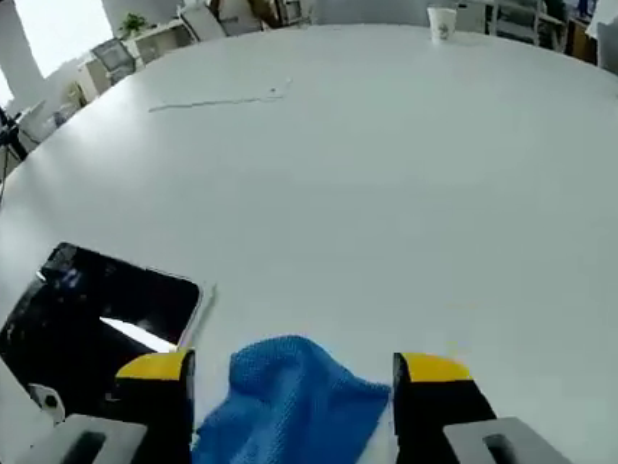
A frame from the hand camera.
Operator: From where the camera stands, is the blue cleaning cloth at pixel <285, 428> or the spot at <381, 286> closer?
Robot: the blue cleaning cloth at pixel <285, 428>
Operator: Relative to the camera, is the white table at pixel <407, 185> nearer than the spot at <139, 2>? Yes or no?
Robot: yes
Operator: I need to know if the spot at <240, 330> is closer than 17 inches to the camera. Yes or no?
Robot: yes
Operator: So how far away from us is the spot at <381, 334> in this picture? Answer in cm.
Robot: around 17.8 centimeters
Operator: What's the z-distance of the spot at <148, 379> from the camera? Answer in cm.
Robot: around 8.0 centimeters
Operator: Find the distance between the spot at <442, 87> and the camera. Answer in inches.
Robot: around 16.2 inches
